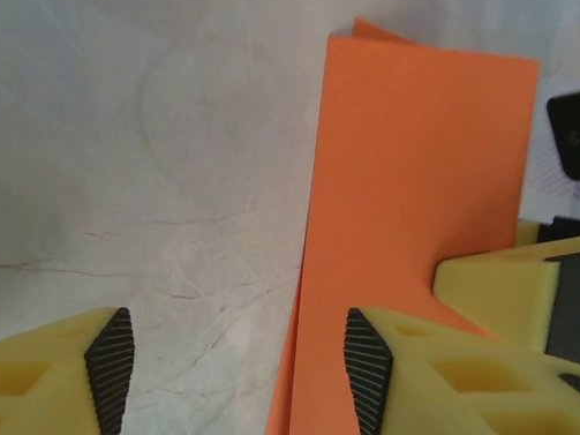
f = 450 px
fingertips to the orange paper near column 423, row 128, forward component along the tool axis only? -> 8 cm
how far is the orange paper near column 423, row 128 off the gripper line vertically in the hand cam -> 1 cm up
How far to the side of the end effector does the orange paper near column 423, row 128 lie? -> 7 cm right
